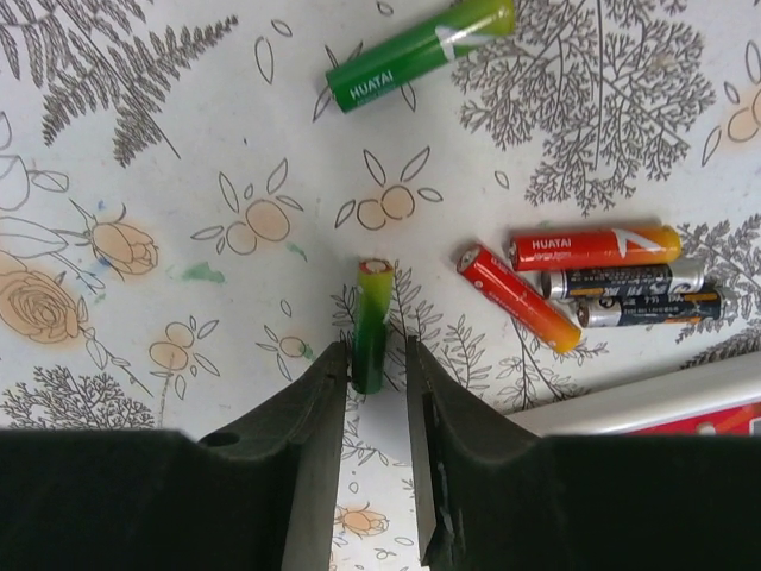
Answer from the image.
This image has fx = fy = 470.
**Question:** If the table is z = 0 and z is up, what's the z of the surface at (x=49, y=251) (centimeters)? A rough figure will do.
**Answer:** 0

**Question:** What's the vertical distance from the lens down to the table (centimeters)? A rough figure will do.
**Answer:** 12

